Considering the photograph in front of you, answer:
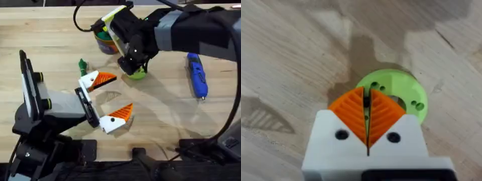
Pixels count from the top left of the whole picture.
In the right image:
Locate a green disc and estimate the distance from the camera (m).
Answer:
[394,93], 0.198 m

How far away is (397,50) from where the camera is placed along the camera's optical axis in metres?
0.20

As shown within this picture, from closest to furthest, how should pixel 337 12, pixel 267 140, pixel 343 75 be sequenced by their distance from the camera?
pixel 337 12
pixel 343 75
pixel 267 140

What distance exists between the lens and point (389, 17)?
0.629 ft

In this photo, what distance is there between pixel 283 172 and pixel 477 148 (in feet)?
0.91

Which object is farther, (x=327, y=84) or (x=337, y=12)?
(x=327, y=84)

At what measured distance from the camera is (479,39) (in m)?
0.21

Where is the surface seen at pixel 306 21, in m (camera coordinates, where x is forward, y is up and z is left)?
(0.188, 0.071, 0.056)

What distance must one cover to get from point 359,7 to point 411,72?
93mm

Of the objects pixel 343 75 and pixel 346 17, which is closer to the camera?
pixel 346 17

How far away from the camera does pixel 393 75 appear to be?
194 mm

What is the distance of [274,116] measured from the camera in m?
0.23

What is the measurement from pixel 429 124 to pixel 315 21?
0.613ft

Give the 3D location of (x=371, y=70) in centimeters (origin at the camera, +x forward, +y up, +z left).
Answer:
(21.2, 2.3, -1.2)

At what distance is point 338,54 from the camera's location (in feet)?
0.66

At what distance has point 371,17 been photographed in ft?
0.62

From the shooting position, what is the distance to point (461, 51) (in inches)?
8.27

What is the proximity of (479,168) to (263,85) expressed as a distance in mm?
324
